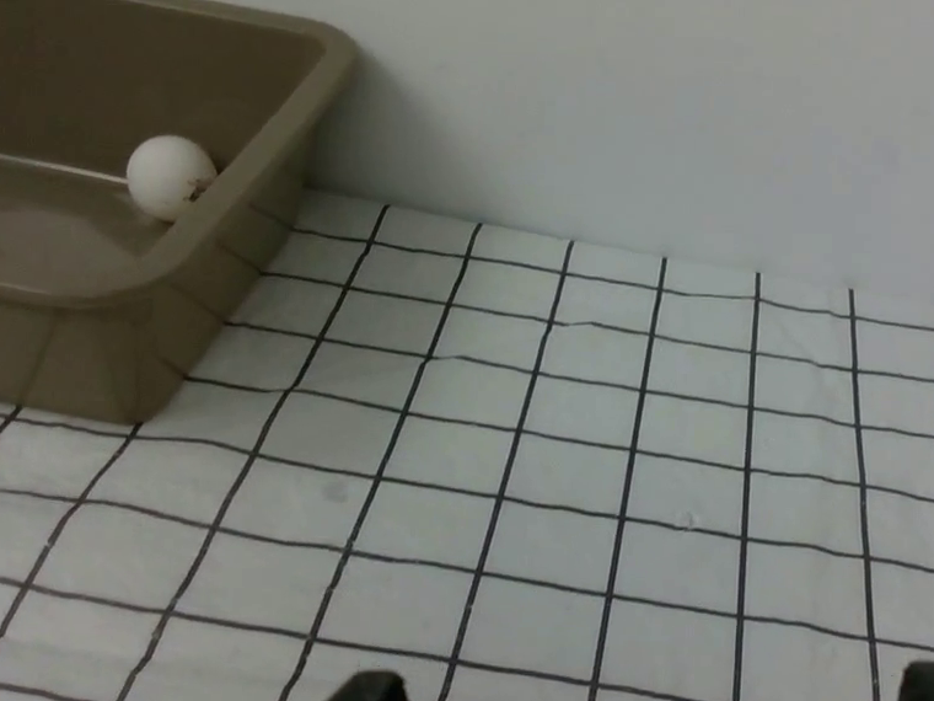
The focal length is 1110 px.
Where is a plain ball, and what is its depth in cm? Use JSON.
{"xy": [172, 171], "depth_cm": 53.5}
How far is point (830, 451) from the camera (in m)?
0.479
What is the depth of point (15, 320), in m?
0.397
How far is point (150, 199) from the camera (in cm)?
54.2
